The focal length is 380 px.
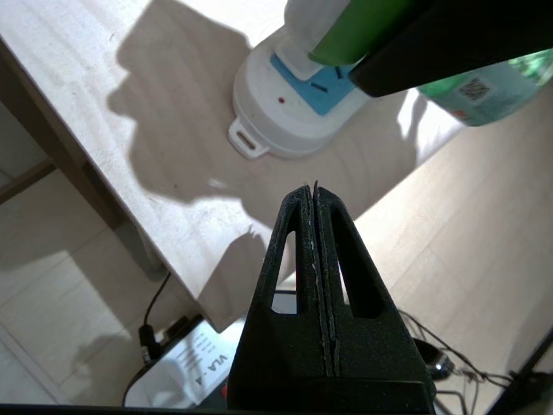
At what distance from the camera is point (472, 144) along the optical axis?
3.908 ft

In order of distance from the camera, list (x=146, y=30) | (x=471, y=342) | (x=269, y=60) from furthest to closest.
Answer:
(x=471, y=342) > (x=146, y=30) > (x=269, y=60)

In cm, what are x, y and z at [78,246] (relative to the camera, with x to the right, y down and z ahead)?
(-41.2, 8.2, 77.5)

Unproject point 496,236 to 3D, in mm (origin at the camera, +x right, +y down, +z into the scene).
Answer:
(680, 90, 1147)

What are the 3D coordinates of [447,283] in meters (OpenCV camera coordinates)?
(0.493, 0.220, 1.068)

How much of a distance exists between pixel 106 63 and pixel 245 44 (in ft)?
0.236

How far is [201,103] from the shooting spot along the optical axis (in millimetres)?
193

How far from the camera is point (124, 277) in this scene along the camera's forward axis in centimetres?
79.5

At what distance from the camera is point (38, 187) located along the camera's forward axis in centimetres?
77.5

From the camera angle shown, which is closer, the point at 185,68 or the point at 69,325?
the point at 185,68

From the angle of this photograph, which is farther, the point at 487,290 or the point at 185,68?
the point at 487,290

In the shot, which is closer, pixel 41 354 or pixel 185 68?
pixel 185 68

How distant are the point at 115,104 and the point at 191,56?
4.7 centimetres

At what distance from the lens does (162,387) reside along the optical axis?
0.614 m

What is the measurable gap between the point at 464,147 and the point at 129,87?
47.56 inches

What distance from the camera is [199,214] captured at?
0.186 m

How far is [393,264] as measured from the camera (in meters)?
1.030

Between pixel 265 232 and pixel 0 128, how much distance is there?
1.797 feet

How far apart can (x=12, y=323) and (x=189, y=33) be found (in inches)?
29.81

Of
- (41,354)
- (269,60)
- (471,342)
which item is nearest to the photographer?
(269,60)

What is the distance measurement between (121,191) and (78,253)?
0.697 meters

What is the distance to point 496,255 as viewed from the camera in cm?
113.5

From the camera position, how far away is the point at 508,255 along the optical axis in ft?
3.767
